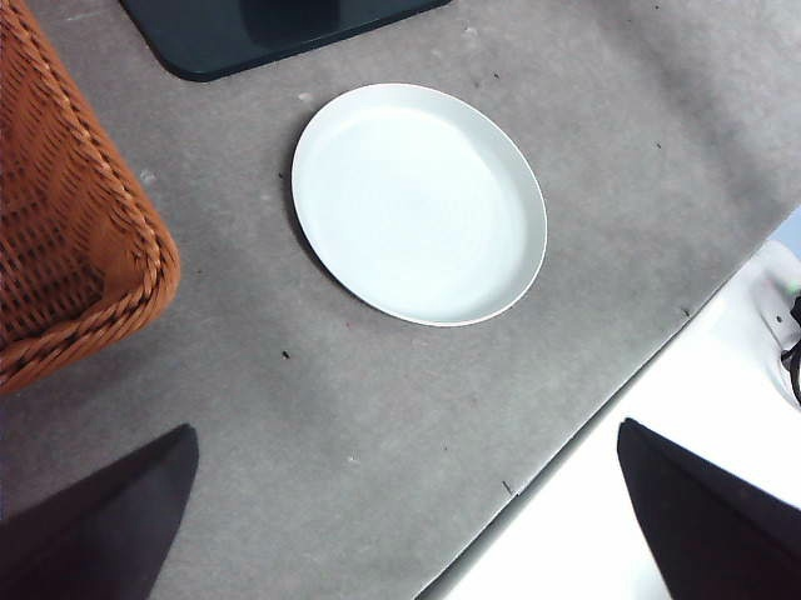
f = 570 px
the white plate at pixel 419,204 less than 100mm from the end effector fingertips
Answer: nope
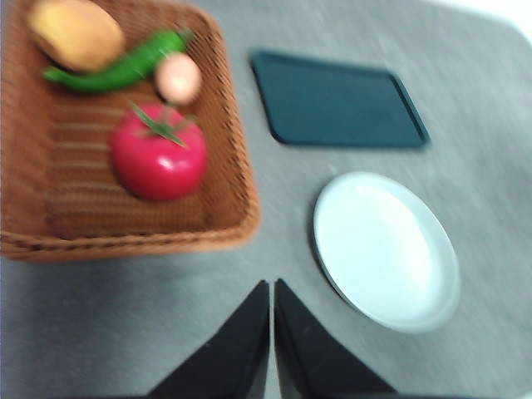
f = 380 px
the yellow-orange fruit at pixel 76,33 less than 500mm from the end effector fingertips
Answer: yep
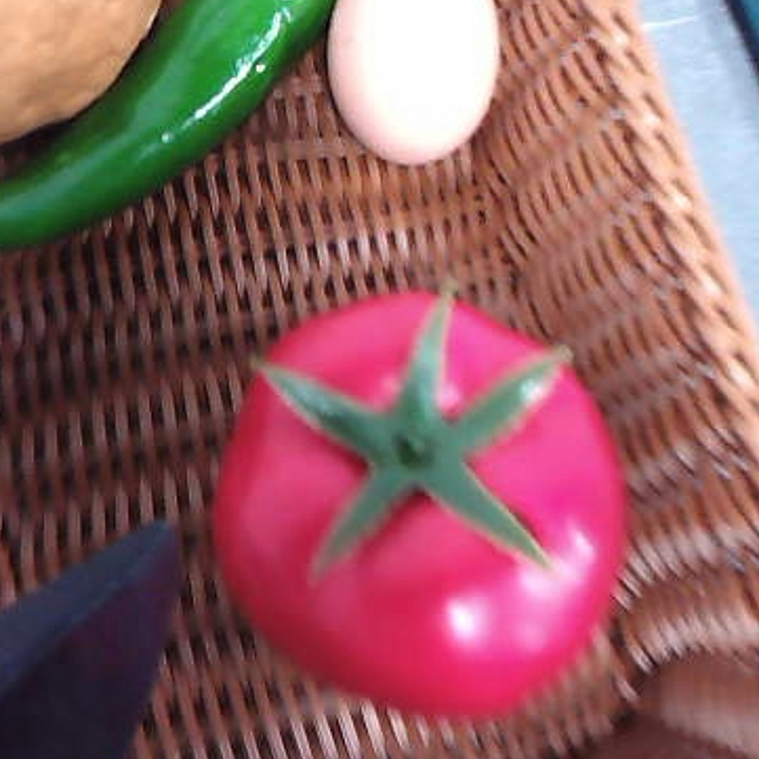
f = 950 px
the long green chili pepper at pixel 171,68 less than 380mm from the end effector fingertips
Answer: yep
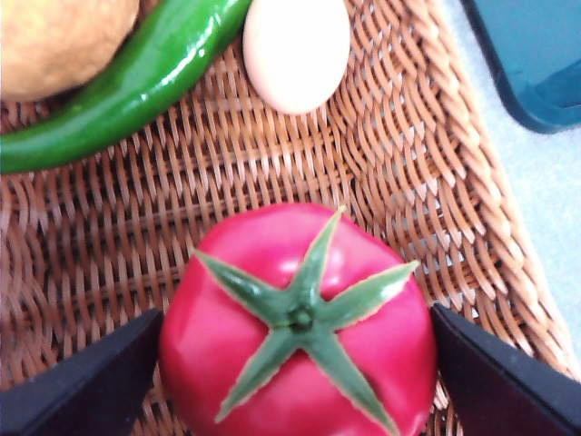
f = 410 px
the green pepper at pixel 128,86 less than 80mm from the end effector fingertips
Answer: nope
